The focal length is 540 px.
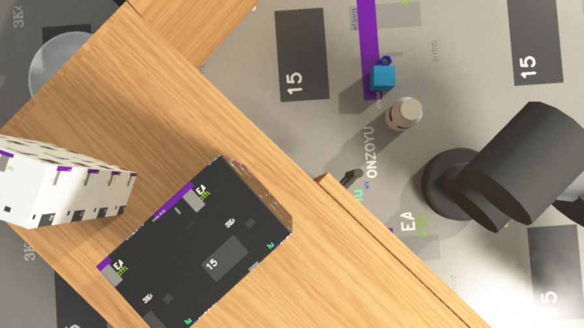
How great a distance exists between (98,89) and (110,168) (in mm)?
96

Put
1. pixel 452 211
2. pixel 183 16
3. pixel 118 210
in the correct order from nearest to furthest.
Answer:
pixel 118 210 → pixel 183 16 → pixel 452 211

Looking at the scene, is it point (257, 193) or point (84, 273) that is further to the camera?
point (84, 273)

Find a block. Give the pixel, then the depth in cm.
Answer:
(382,78), 79.2 cm

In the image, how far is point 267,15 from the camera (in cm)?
84.0

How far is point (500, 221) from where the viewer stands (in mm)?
629

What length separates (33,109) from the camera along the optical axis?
19.97 inches

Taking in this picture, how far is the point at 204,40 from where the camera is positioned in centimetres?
76.3

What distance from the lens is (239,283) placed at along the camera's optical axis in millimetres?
500

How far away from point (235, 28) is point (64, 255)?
0.466 meters

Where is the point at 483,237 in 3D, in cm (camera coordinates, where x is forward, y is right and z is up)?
(82.5, 29.1, -11.2)

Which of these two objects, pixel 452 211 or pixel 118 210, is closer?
pixel 118 210

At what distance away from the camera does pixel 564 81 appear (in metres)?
0.835

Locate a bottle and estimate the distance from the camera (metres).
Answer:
(403, 114), 0.744 metres

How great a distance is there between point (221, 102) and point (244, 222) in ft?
0.682

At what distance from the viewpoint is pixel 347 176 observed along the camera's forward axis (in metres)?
0.692

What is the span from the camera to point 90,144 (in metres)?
0.506

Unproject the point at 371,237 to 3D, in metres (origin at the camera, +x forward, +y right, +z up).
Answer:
(0.501, 0.073, -0.068)

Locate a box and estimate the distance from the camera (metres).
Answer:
(57, 185), 0.342 metres

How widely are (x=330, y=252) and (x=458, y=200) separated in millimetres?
250
